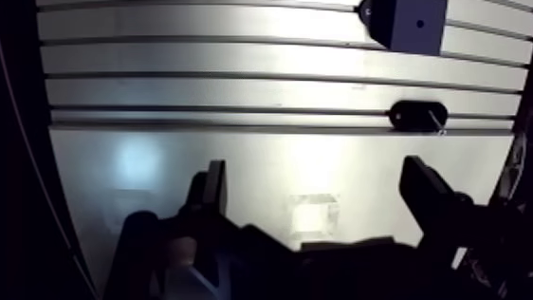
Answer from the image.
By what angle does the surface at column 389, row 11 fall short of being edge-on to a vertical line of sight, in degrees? 7 degrees
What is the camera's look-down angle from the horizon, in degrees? 62 degrees
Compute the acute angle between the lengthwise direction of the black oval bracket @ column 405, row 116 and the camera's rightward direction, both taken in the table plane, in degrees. 1 degree
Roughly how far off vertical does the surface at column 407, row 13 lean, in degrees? 88 degrees
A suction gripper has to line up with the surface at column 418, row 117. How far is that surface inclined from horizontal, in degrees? 24 degrees
